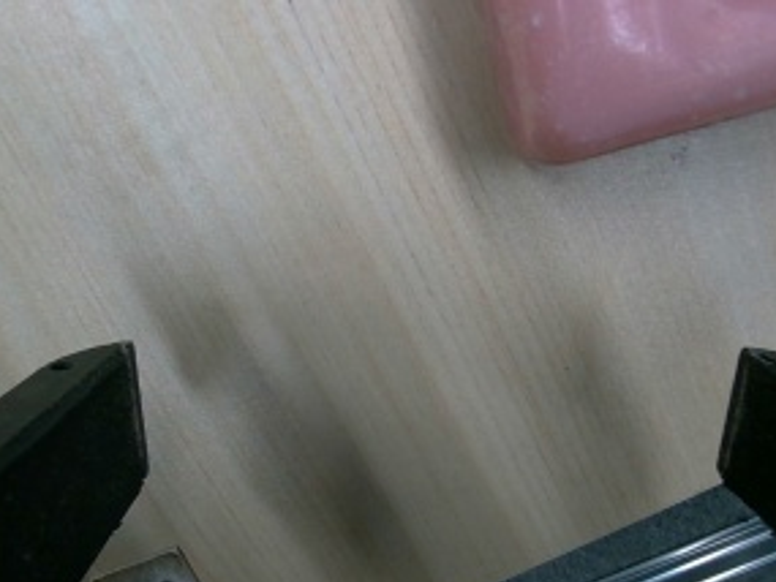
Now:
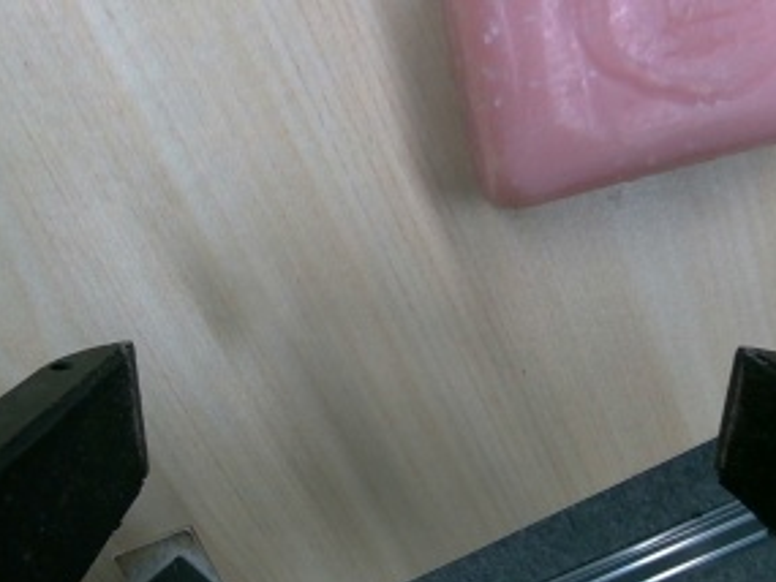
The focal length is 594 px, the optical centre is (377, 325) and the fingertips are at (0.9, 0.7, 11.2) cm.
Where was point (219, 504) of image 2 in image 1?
[209, 522]
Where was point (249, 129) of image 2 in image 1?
[233, 78]
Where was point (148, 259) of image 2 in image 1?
[120, 239]
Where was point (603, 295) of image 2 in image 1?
[663, 276]
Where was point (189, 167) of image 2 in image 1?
[164, 126]
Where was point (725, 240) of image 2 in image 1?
out of view
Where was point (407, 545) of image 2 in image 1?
[428, 572]
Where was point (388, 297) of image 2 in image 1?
[402, 281]
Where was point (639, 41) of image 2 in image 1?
out of view
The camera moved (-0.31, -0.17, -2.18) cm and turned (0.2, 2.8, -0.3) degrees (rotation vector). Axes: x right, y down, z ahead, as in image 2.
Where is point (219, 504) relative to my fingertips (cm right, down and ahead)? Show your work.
In image 1: (209, 522)
Lens distortion: small
Corrected for the turn = (209, 522) rotated by (-0.2, -2.8, 0.3) degrees = (176, 526)
Shift in x = 176 - 219 = -43 px
Pixels from centre = 176 - 377 = -201 px
Depth = (focal length · move right - pixels from centre · move ahead) / shift = (594 · (-0.31) - (-201) · (-2.18)) / (-43) = (-184.14 - 438.18) / (-43) = -622.32 / (-43) = 14.5 cm
Right of the camera = (x - centre x) · depth / focal length = (219 - 377) · 14.5 / 594 = -3.9 cm
Down from the camera = (y - centre y) · depth / focal length = (504 - 325) · 14.5 / 594 = 4.4 cm
From the fingertips = (right, down, depth) - fingertips = (-3.9, 4.4, 14.5) - (0.9, 0.7, 11.2) = (-4.8, 3.7, 3.3) cm
Between the fingers? no
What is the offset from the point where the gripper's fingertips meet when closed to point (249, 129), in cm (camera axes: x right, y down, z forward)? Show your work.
In image 1: (233, 78)
Lens distortion: small
Corrected for the turn = (233, 78) rotated by (-0.2, -2.8, 0.3) degrees = (203, 76)
Shift in y = 76 - 129 = -53 px
Pixels from centre = 76 - 325 = -249 px
Depth = (focal length · move down - pixels from centre · move ahead) / shift = (594 · (-0.17) - (-249) · (-2.18)) / (-53) = (-100.98 - 542.82) / (-53) = -643.8 / (-53) = 12.1 cm
Right of the camera = (x - centre x) · depth / focal length = (249 - 377) · 12.1 / 594 = -2.6 cm
Down from the camera = (y - centre y) · depth / focal length = (129 - 325) · 12.1 / 594 = -4.0 cm
From the fingertips = (right, down, depth) - fingertips = (-2.6, -4.0, 12.1) - (0.9, 0.7, 11.2) = (-3.5, -4.7, 0.9) cm
Between the fingers? no
